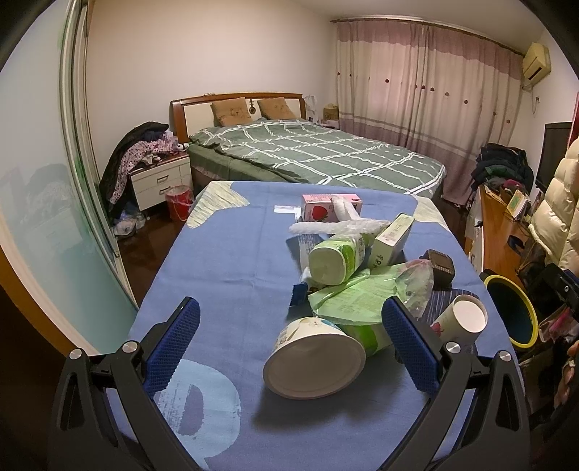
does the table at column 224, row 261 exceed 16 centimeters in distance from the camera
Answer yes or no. yes
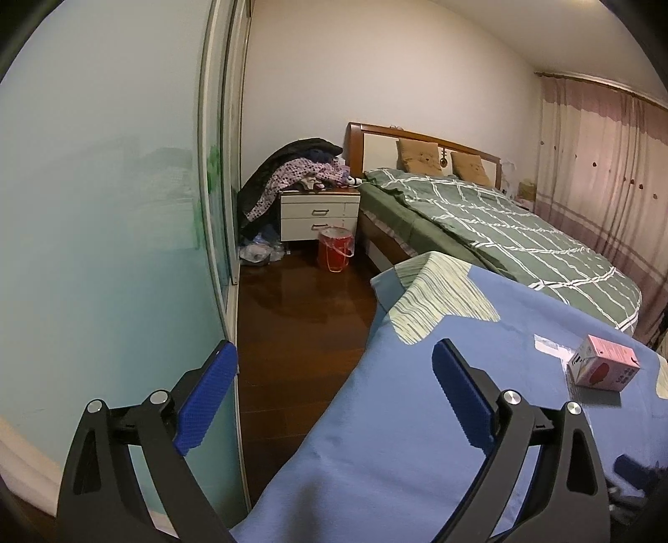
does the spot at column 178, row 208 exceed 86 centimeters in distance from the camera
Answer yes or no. no
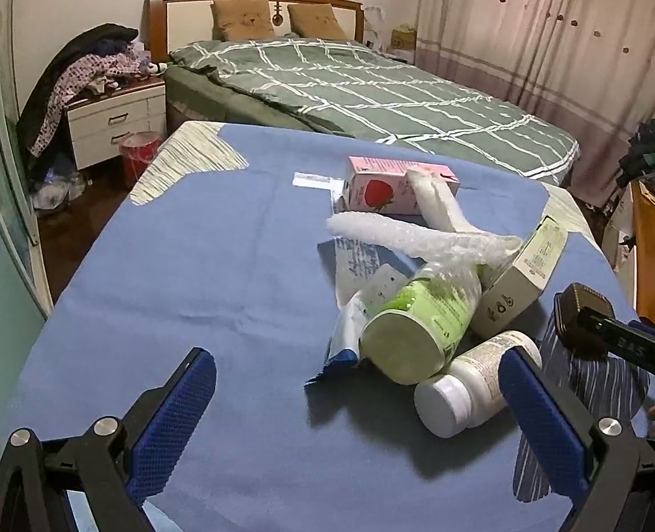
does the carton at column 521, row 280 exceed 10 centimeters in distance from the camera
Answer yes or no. yes
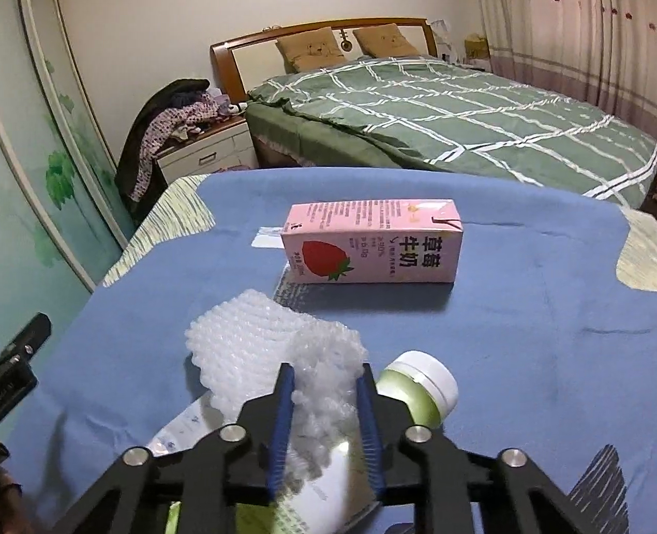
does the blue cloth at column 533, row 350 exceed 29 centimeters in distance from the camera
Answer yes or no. no
